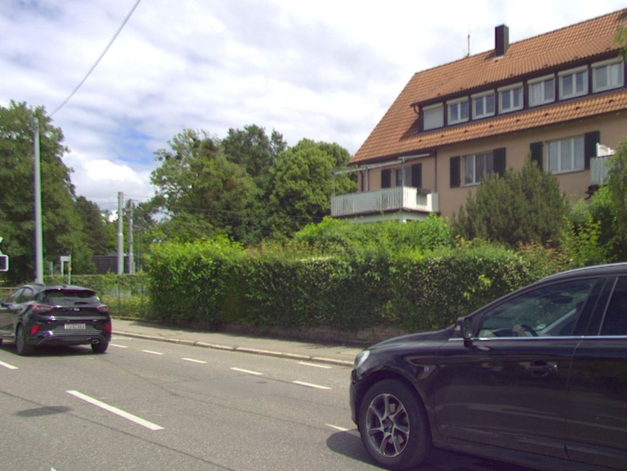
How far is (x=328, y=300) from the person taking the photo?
14.4 m

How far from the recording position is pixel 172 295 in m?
19.5

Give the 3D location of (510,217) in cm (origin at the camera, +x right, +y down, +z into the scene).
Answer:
(525, -47, 1518)

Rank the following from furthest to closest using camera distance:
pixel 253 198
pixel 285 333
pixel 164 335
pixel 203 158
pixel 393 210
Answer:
pixel 253 198, pixel 203 158, pixel 393 210, pixel 164 335, pixel 285 333

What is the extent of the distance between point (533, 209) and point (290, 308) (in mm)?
6906

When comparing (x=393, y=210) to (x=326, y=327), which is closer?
(x=326, y=327)

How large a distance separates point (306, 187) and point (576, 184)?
44.2m

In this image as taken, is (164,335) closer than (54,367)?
No

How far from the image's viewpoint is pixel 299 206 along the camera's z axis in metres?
61.1

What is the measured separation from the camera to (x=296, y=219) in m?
62.6

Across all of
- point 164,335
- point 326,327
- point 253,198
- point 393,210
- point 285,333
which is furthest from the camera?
point 253,198

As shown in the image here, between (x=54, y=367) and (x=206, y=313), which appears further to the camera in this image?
(x=206, y=313)

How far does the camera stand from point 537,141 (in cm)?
2189

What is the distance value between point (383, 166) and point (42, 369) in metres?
19.7

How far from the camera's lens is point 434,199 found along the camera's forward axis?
82.1 feet

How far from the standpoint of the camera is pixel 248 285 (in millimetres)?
16668

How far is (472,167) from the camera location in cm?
2429

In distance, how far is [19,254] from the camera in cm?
5421

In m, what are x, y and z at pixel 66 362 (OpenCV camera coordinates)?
(-4.62, 2.34, 11.36)

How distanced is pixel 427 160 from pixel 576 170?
6.82m

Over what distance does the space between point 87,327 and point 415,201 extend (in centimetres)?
1484

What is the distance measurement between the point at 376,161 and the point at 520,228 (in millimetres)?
13422

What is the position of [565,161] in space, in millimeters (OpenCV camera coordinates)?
(9524, -2714, 21483)
